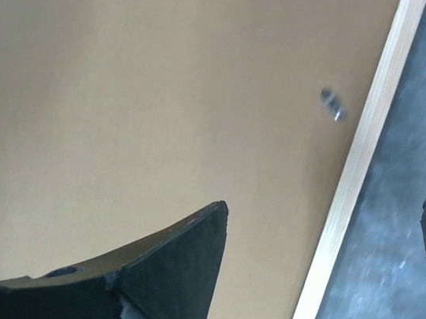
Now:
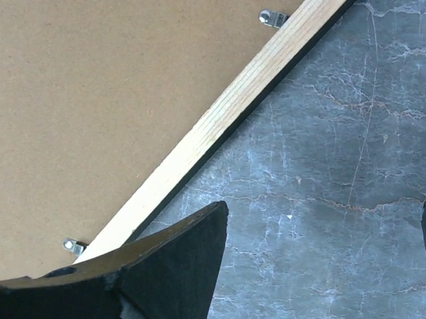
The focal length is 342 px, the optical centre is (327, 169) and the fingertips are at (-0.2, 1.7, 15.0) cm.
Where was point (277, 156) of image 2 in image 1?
[388, 215]
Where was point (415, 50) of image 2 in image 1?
out of view
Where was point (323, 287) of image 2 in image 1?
out of view
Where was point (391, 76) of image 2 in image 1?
out of view
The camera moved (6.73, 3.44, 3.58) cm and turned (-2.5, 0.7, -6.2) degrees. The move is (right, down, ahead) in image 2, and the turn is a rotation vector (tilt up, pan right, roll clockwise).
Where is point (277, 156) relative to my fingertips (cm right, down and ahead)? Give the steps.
Same point in image 1: (388, 215)
Lens distortion: small
Without the rotation = (388, 215) rotated by (2.5, -0.7, 6.2) degrees = (379, 206)
Disparity in x = 379 - 277 = 102 px
Pixels from centre = 379 - 327 = 52 px
Depth = (focal length * move right - pixels from centre * move ahead) / disparity = (342 * 6.73 - 52 * 3.58) / 102 = (2301.66 - 186.16) / 102 = 2115.5 / 102 = 20.7 cm
Right of the camera = (x - centre x) * depth / focal length = (277 - 327) * 20.7 / 342 = -3.0 cm
Down from the camera = (y - centre y) * depth / focal length = (156 - 169) * 20.7 / 342 = -0.8 cm
From the fingertips = (right, down, depth) - fingertips = (-3.0, -0.8, 20.7) - (-0.2, 1.7, 15.0) = (-2.8, -2.5, 5.7) cm
Between the fingers? no
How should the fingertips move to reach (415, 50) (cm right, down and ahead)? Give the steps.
Same point in image 1: out of view, so can't triangulate
Depth by eye ~ 19.0 cm
Right of the camera = (x - centre x) * depth / focal length = (415 - 327) * 19.0 / 342 = 4.9 cm
Down from the camera = (y - centre y) * depth / focal length = (50 - 169) * 19.0 / 342 = -6.6 cm
From the fingertips = (right, down, depth) - fingertips = (4.9, -6.6, 19.0) - (-0.2, 1.7, 15.0) = (5.1, -8.3, 4.0) cm
Between the fingers? no
